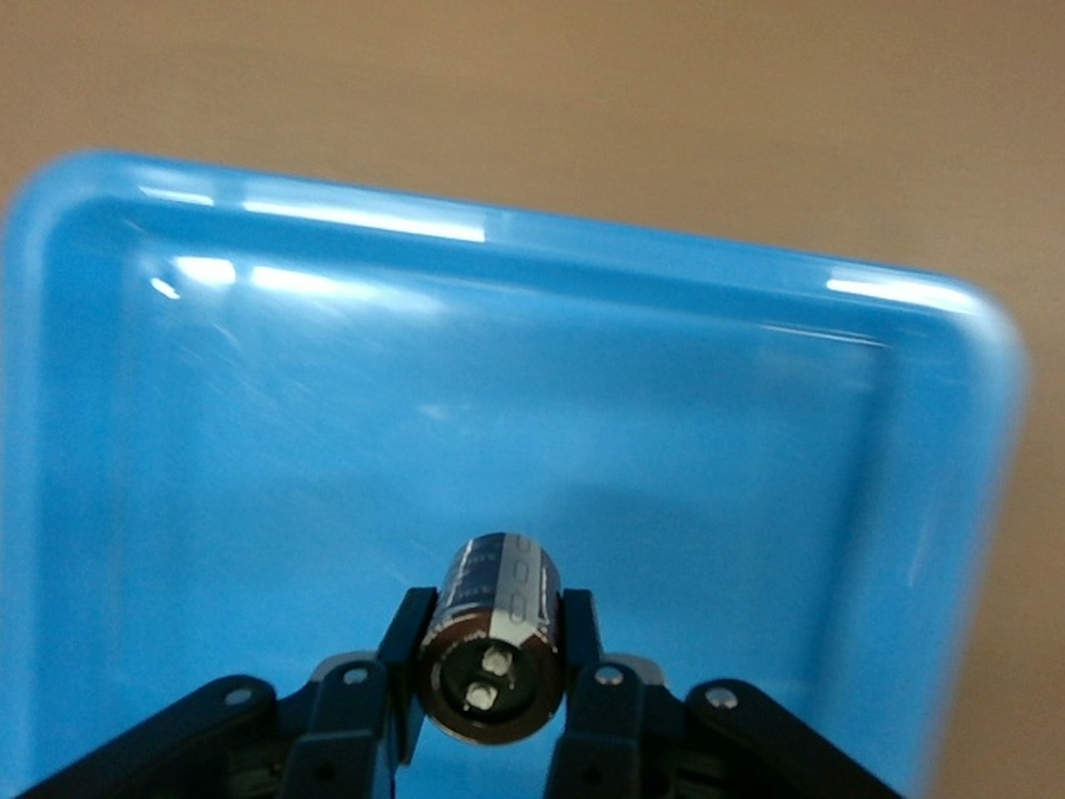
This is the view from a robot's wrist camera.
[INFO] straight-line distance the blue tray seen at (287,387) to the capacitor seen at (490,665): 14.9cm
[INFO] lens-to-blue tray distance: 23.7cm
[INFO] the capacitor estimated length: 4.9cm
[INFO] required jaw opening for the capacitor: 2.7cm
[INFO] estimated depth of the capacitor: 12.9cm
